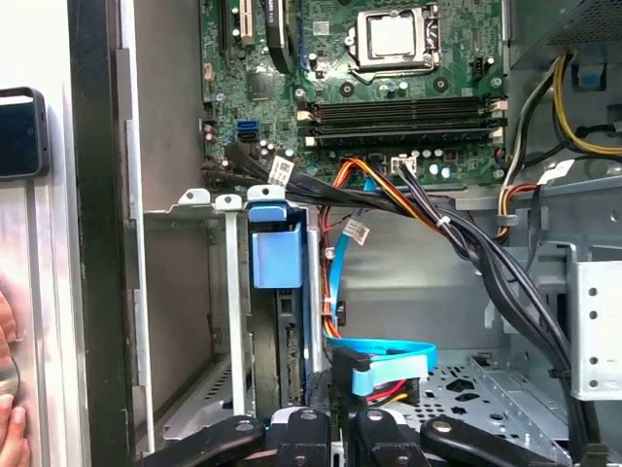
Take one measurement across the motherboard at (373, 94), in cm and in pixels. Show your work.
True size ≈ 24.5 cm
Opposite edges: (203, 94), (504, 94)
Apparent size = 504 - 203 = 301 px
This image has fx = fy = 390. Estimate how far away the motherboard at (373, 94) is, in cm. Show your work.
Distance from the camera = focal length * true size / apparent size = 390 * 24.5 / 301 = 31.7 cm
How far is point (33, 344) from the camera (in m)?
0.357
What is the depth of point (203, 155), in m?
0.319
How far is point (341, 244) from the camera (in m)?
0.282
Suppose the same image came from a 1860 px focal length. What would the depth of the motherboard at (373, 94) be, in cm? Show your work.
Distance from the camera = focal length * true size / apparent size = 1860 * 24.5 / 301 = 151.4 cm
